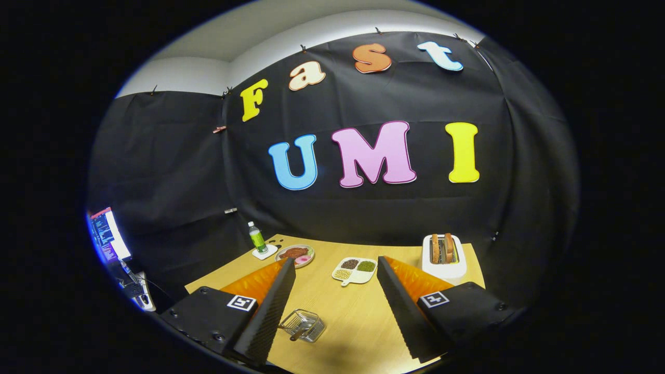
Work out how far the spot at pixel (218, 147) is from the camera's viewpoint. In centimetres, please. Answer in a sentence.
Its depth is about 110.4 centimetres.
Work out how far the spot at pixel (373, 120) is from the spot at pixel (297, 74). In centimetres, please. Tell me briefly.
Estimated: 56.9 centimetres.
Is the spot at pixel (297, 74) nearer the camera than the spot at pixel (398, 102) is? Yes or no?
no
How much distance separates the camera from the spot at pixel (229, 161), in centimetres? Answer in a sentence.
That's 114.1 centimetres.
Need depth of the spot at pixel (373, 120) from the camera. In centimetres, please. Tell me briefly.
Around 67.3 centimetres.
Tell me how far into the scene the spot at pixel (339, 230) sits, measured from the camera. In centimetres, please. Tell me briefly.
Looks like 92.0 centimetres.
Tell me how far it is between the spot at pixel (327, 210) and the spot at pixel (229, 161). In centimetres, please. Tell me briefly.
Estimated: 92.5 centimetres.
